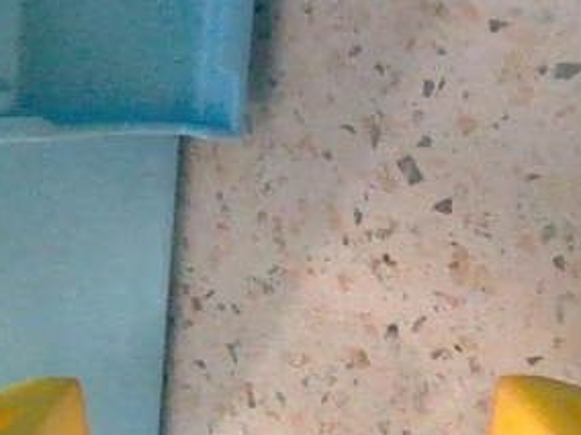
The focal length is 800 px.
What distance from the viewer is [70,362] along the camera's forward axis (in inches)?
5.68

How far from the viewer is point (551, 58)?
0.334ft

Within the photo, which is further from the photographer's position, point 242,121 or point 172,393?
point 172,393

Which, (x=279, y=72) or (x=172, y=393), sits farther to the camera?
(x=172, y=393)

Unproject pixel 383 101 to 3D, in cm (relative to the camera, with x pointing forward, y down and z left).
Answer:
(12.2, -1.8, -1.4)

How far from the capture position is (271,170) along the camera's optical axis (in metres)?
0.141

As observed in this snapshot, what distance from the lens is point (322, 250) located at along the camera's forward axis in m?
0.135

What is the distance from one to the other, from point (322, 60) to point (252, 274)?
42 millimetres

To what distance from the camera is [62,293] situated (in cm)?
13.9

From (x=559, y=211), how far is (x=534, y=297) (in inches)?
0.49

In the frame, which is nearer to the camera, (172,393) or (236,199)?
(236,199)

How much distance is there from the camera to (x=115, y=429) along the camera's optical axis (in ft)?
0.519

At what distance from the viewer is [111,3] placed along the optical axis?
0.120 m

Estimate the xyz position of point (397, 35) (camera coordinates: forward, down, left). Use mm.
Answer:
(118, -27, -16)

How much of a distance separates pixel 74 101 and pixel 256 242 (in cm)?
4.3

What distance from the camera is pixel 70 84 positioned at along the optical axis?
0.392 ft

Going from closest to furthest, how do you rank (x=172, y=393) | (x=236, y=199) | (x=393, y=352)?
(x=393, y=352) < (x=236, y=199) < (x=172, y=393)

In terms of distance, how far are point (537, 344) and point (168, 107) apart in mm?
67

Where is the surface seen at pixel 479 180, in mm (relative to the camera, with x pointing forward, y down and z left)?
(112, -5, -26)

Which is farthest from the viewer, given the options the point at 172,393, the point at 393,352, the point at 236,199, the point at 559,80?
the point at 172,393

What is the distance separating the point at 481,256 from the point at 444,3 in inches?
1.42

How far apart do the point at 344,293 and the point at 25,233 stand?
0.171 feet

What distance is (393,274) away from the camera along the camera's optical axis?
0.408ft
